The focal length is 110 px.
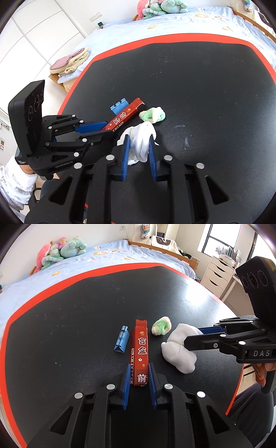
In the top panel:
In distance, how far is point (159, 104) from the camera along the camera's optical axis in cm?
17.3

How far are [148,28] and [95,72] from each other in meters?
0.556

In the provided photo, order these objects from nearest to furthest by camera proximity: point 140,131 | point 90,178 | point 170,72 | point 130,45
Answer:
1. point 90,178
2. point 140,131
3. point 170,72
4. point 130,45

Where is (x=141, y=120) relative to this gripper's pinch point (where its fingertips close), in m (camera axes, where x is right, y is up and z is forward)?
(0.004, 0.023, 0.044)

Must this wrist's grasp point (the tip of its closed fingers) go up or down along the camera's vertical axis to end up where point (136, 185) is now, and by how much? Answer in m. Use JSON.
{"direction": "down", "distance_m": 0.066}

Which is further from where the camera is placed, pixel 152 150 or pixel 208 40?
pixel 208 40

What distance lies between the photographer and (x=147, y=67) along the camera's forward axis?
0.237 metres

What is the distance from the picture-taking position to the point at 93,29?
1279 millimetres

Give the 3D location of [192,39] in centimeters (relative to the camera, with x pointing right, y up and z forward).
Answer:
(16.8, 22.3, 23.7)

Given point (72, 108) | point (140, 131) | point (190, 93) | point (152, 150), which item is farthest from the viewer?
point (72, 108)

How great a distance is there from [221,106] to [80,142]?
213 millimetres

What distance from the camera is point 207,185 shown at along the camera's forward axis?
43 millimetres

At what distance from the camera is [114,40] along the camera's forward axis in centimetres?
70.6

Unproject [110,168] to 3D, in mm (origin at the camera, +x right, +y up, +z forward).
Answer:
(-21, -43, 70)

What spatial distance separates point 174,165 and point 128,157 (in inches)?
1.71

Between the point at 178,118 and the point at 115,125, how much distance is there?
0.098 m

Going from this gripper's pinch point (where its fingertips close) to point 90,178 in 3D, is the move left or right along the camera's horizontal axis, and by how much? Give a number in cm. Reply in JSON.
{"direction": "left", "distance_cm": 3.7}

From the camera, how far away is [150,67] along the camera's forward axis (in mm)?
232

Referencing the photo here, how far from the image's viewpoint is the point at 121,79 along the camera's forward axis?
25.1 cm

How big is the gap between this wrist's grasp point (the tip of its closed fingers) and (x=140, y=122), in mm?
46

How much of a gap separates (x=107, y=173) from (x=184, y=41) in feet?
1.145

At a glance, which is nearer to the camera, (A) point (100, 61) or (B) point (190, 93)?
(B) point (190, 93)

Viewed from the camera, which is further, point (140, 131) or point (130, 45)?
point (130, 45)

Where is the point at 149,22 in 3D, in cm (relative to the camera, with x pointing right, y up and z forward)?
(10.1, 80.6, 70.0)

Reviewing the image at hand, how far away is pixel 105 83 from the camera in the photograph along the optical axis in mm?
273

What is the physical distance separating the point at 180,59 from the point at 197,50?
6.6 cm

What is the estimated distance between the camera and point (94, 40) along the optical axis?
0.823m
